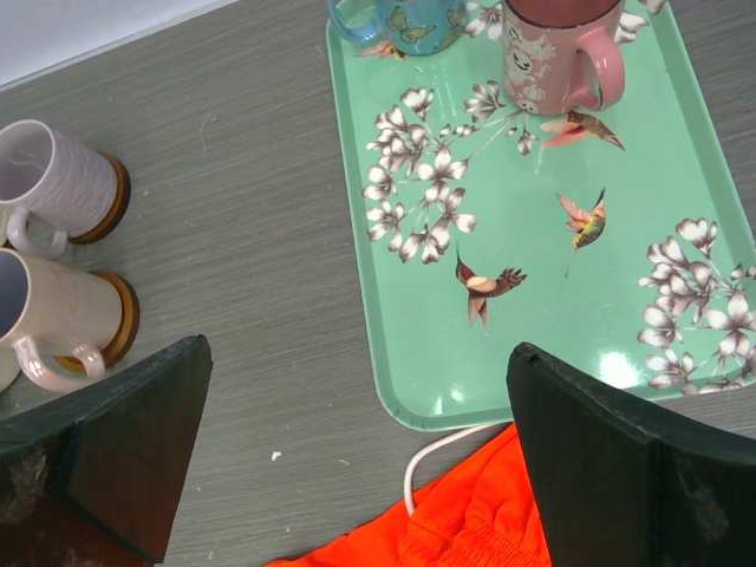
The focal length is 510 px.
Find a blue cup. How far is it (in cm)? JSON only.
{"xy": [422, 24], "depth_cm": 46.1}
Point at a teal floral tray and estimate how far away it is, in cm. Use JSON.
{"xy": [502, 195], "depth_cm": 45.5}
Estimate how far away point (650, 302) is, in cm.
40.4
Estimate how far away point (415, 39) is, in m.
0.481
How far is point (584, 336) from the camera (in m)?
0.412
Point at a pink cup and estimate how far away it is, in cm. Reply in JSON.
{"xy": [565, 73], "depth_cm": 39.1}
